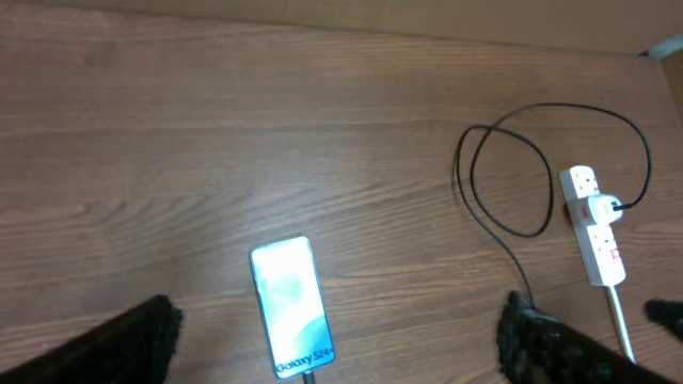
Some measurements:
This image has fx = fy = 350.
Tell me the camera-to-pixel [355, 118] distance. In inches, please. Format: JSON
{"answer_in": 20.6}

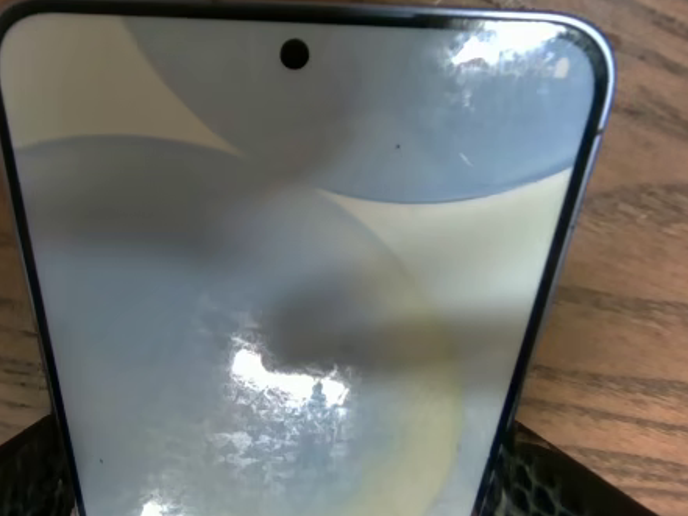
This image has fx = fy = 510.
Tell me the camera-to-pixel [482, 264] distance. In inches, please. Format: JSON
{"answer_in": 2.8}

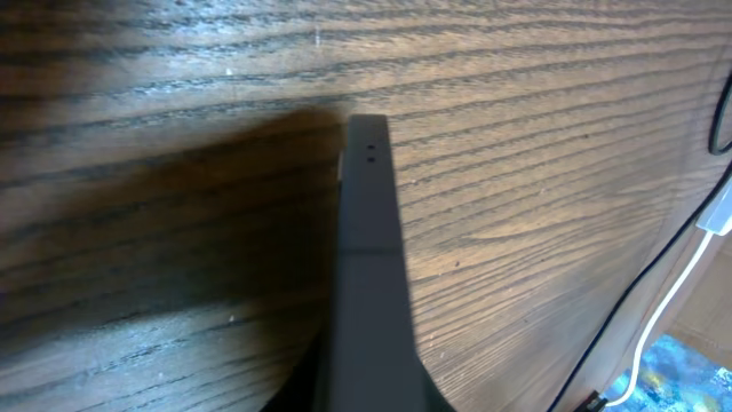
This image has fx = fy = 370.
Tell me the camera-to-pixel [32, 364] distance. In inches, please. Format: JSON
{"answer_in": 2.8}

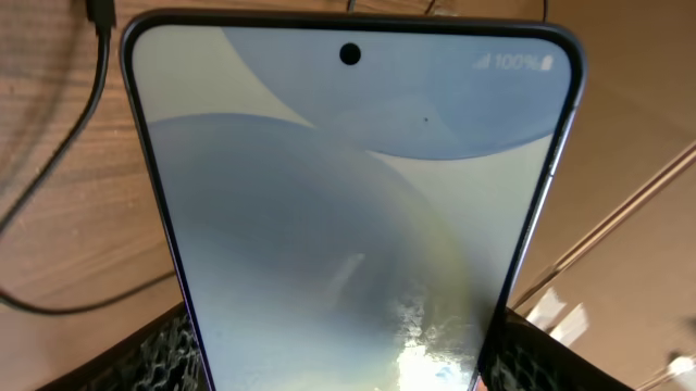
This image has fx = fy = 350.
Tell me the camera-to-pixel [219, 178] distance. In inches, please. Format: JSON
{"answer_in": 2.6}

